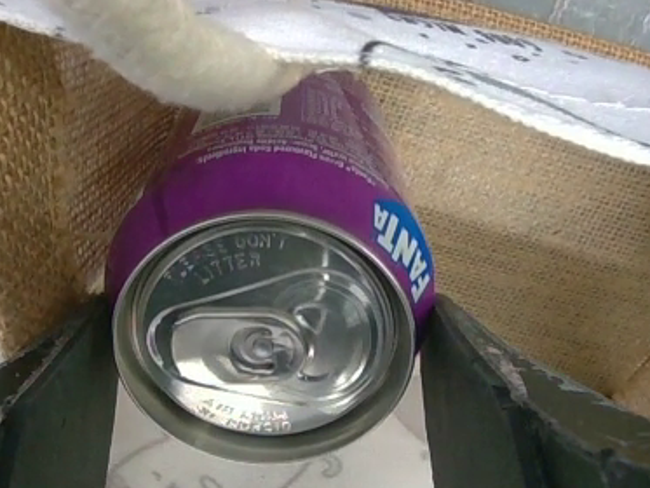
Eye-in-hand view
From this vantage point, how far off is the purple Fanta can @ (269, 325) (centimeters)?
12.7 centimeters
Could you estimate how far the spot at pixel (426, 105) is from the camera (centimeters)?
24.0 centimeters
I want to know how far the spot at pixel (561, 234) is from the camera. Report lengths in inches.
10.2 inches
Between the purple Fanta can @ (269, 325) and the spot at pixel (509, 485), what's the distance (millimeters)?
53 millimeters
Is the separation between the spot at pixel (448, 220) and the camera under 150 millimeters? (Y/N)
N
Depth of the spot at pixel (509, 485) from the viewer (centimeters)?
9.0 centimeters
